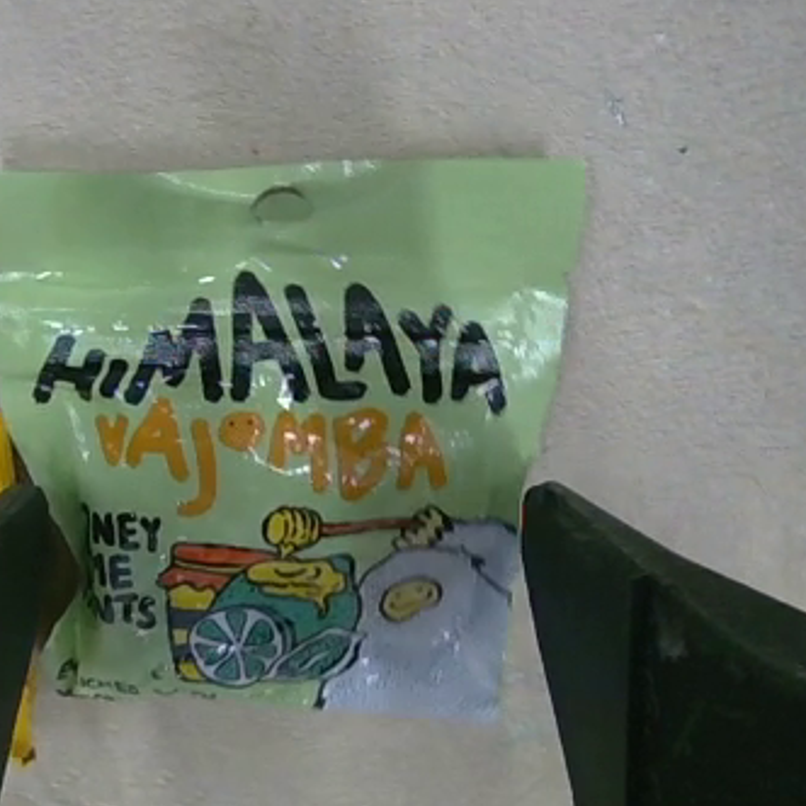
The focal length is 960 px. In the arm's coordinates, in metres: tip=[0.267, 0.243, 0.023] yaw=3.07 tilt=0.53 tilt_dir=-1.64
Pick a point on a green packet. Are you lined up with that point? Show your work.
Green packet: pixel (277, 375)
Where the gripper would land: (283, 502)
Error right in the picture ~ -0.001 m
Error up in the picture ~ 0.021 m
Picture right, in the arm's axes = (cos(yaw), sin(yaw)) = (cos(3.07), sin(3.07)) = (-0.997, 0.072)
Picture up, in the arm's axes = (-sin(yaw), cos(yaw)) = (-0.072, -0.997)
Move = error right * picture right + error up * picture up = -0.001 * (-0.997, 0.072) + 0.021 * (-0.072, -0.997) = (-0.001, -0.021) m
Goal = tip + move = (0.267, 0.243) + (-0.001, -0.021) = (0.266, 0.222) m
Length of the move = sqrt((-0.001)**2 + (-0.021)**2) = 0.021 m
Lined up (within 0.02 m)? 0.021 >= 0.02, so no
